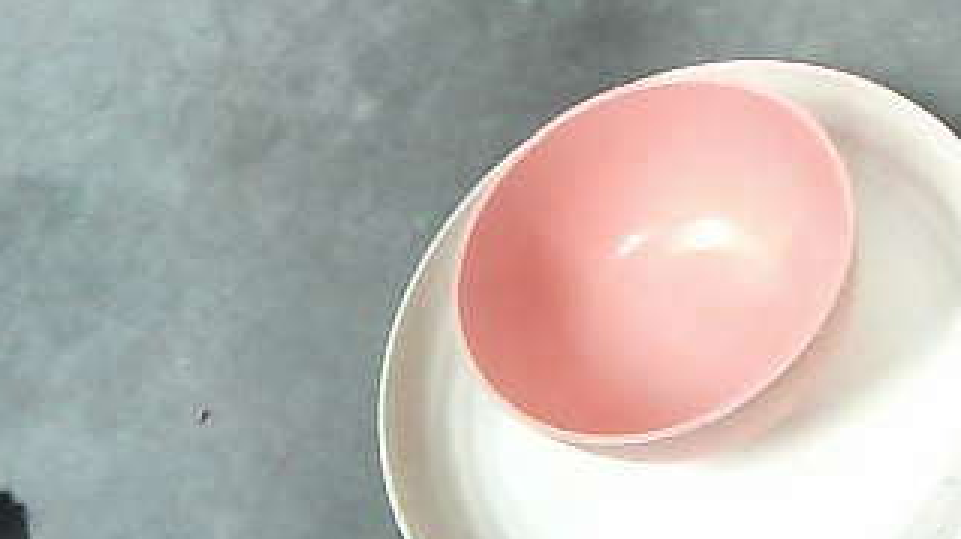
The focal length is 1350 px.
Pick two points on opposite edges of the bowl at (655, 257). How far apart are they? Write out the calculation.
Physical size ≈ 11.7 cm
Edge pixels: (509, 404), (801, 112)
Size in pixels = √((801 - 509)² + (404 - 112)²) = 413 px
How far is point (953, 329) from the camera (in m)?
0.383
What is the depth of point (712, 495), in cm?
39.3
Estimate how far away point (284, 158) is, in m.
0.553
